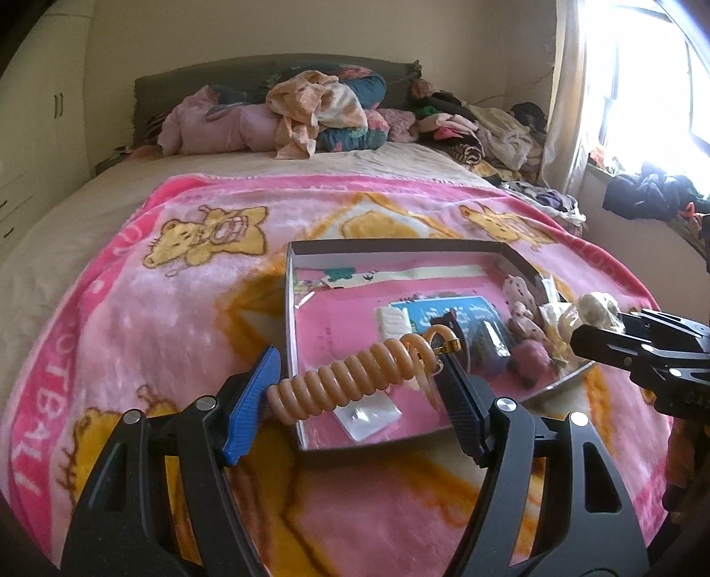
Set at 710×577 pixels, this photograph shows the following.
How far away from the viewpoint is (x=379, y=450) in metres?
0.157

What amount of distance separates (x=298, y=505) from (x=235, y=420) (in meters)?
0.109

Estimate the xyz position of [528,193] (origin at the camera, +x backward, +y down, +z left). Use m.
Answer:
(-1.232, -0.491, -0.966)

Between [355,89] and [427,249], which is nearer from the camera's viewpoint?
[427,249]

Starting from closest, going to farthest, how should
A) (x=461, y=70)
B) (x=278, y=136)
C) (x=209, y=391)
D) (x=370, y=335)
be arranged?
(x=209, y=391), (x=370, y=335), (x=278, y=136), (x=461, y=70)

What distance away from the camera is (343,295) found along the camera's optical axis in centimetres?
28.6

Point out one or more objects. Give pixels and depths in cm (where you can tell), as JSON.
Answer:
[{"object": "pearl clip", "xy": [595, 311]}, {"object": "orange spiral hair tie", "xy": [351, 375]}, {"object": "small clear bag", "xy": [368, 415]}, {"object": "shallow grey box", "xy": [377, 247], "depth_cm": 32.6}]

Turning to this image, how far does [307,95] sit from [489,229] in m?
0.887

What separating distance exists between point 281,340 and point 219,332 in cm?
5.9

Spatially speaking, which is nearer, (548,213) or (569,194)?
(548,213)

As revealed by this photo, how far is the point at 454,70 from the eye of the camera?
5.420ft

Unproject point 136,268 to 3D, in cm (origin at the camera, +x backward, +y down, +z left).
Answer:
(-29.0, -2.0, 30.3)

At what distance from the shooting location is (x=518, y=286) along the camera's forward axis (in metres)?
0.251

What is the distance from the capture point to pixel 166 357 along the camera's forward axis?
19.3cm

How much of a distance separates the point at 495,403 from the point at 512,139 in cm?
184.9

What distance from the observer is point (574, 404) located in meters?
0.179

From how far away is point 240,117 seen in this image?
0.916 meters

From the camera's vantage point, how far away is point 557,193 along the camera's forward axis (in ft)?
4.011
